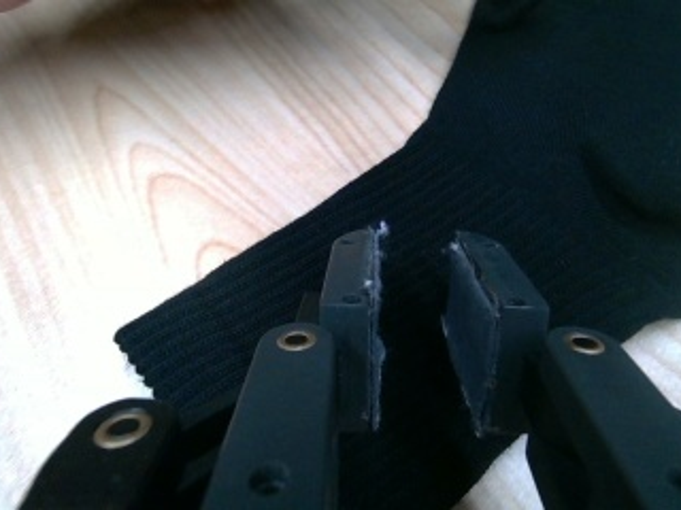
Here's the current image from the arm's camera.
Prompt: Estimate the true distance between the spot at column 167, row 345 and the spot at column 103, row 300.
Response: 3.4cm

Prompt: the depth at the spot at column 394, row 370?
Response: 9.1cm

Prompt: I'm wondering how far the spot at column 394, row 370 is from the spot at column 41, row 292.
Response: 9.3cm

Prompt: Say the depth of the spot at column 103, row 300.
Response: 12.0cm

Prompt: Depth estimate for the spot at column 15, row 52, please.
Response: 17.0cm

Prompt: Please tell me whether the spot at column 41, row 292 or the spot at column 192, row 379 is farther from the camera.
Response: the spot at column 41, row 292

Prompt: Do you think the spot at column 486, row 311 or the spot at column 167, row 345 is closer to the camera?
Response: the spot at column 486, row 311

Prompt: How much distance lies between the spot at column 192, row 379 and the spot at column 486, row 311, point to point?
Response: 5.9cm

